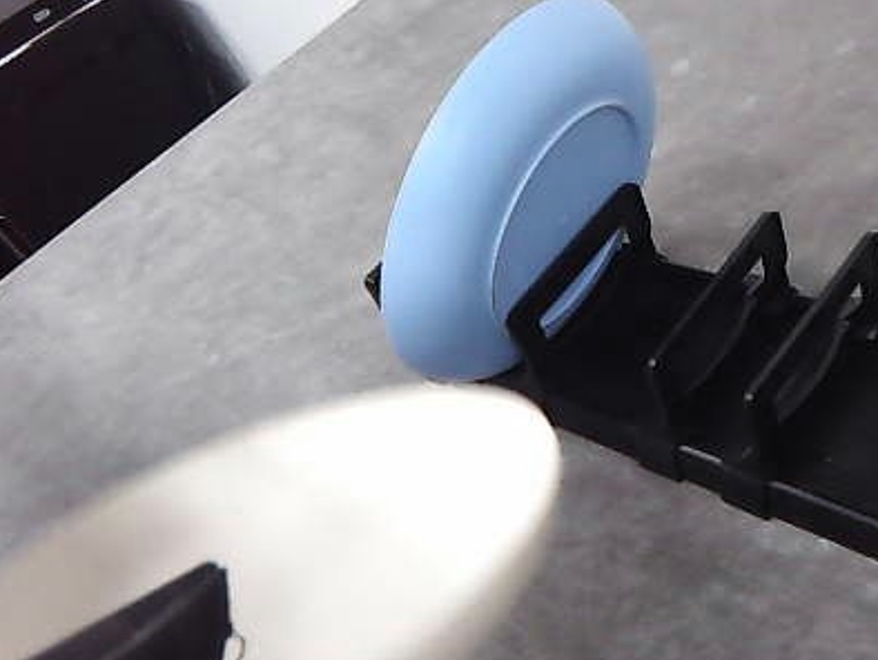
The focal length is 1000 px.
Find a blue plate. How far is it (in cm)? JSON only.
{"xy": [542, 130], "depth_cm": 42.3}
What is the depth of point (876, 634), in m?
0.39
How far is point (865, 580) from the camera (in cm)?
40.7
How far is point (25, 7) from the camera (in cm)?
155.7
